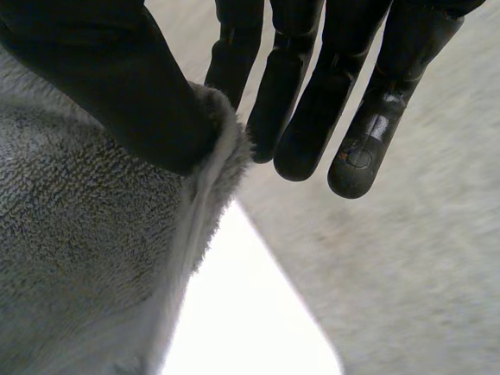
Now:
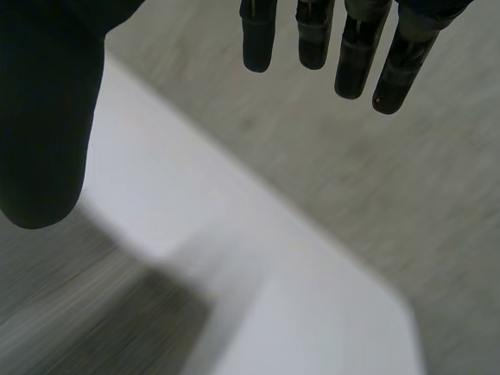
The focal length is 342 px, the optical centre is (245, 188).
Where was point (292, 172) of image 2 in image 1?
[277, 218]
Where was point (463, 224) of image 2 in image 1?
[413, 312]
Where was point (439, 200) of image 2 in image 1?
[398, 285]
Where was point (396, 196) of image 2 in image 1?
[362, 269]
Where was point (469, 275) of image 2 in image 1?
[406, 359]
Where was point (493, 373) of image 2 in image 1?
out of view
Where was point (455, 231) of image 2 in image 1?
[404, 317]
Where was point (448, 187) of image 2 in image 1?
[409, 276]
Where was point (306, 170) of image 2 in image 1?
[289, 220]
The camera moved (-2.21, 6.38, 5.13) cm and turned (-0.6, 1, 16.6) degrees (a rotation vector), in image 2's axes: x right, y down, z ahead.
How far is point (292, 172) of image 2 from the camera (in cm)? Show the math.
In image 1: (277, 218)
Lens distortion: small
Without the rotation = (277, 218) rotated by (0.6, -1, -16.6) degrees = (278, 205)
Disparity in y = 205 - 172 = 33 px
Pixels from centre = 205 - 188 = 17 px
Depth = (focal length * move down - pixels from centre * move ahead) / disparity = (342 * 6.38 - 17 * 5.13) / 33 = (2181.96 - 87.21) / 33 = 2094.75 / 33 = 63.5 cm
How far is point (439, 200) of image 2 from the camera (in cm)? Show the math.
In image 1: (398, 285)
Lens distortion: small
Without the rotation = (398, 285) rotated by (0.6, -1, -16.6) degrees = (411, 234)
Disparity in y = 234 - 200 = 34 px
Pixels from centre = 234 - 188 = 46 px
Depth = (focal length * move down - pixels from centre * move ahead) / disparity = (342 * 6.38 - 46 * 5.13) / 34 = (2181.96 - 235.98) / 34 = 1945.98 / 34 = 57.2 cm
